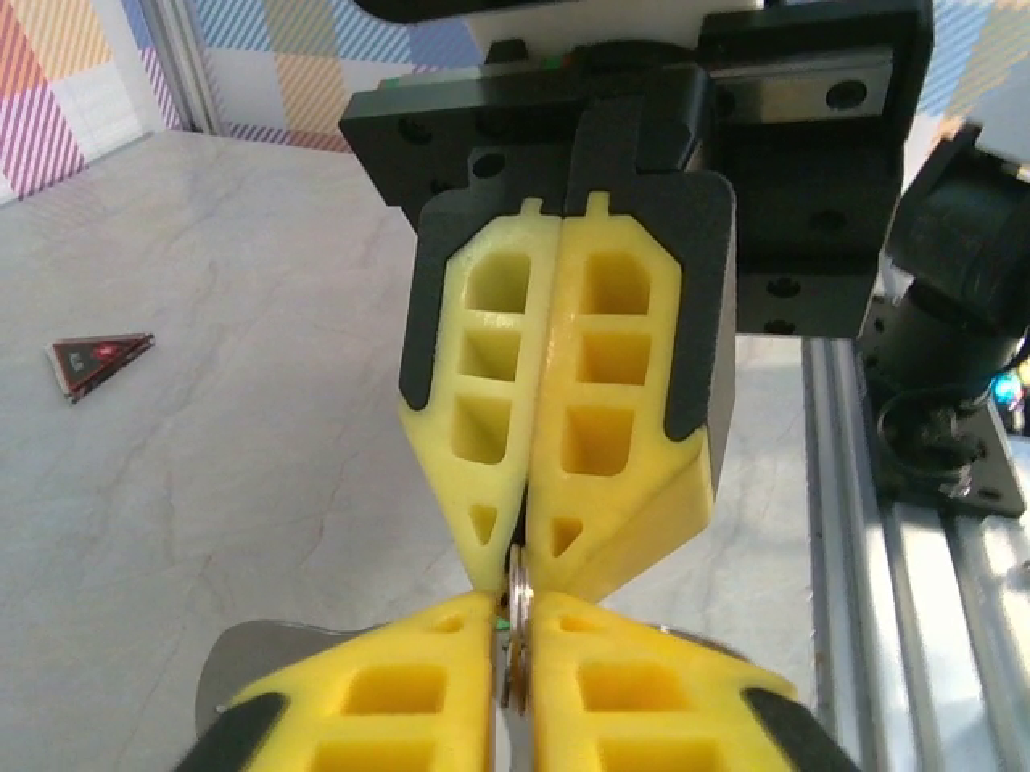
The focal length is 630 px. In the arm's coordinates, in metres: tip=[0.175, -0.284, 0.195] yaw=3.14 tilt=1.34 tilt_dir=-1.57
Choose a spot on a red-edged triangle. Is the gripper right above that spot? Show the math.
Red-edged triangle: at (97, 361)
Where the gripper would land: below the image
Error right in the image ≈ -0.265 m
Error up in the image ≈ 0.278 m
Image right, in the arm's axes = (cos(yaw), sin(yaw)) = (cos(3.14), sin(3.14)) = (-1.000, 0.002)
Image up, in the arm's axes = (-sin(yaw), cos(yaw)) = (-0.002, -1.000)
Move = error right × image right + error up × image up = -0.265 × (-1.000, 0.002) + 0.278 × (-0.002, -1.000) = (0.264, -0.279) m
Goal = tip + move = (0.175, -0.284) + (0.264, -0.279) = (0.439, -0.563) m
Length of the move = √(0.264² + (-0.279)²) = 0.384 m
Lined up (within 0.02 m)? 0.384 ≥ 0.02, so no
